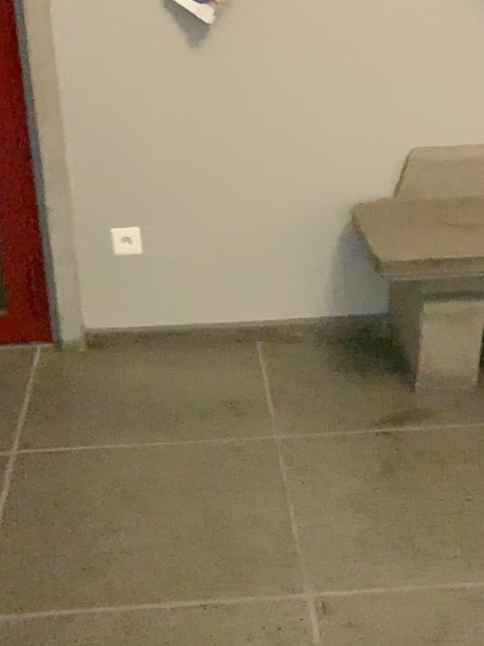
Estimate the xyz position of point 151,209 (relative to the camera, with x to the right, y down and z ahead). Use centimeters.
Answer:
(-27, -34, 332)

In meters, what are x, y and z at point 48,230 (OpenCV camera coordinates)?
(-0.58, -0.28, 3.34)

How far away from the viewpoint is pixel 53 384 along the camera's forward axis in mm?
3233

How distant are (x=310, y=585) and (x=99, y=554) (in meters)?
0.48

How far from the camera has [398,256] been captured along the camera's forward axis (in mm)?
2924

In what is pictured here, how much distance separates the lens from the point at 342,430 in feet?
9.63

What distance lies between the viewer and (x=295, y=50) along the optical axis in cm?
315

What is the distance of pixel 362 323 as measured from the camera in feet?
11.5

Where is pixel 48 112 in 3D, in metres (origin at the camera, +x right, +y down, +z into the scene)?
(-0.55, -0.60, 3.17)

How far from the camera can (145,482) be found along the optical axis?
2.72 metres

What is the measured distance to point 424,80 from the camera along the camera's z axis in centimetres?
321

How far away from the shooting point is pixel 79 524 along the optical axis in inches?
101

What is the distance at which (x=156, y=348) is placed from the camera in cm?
343
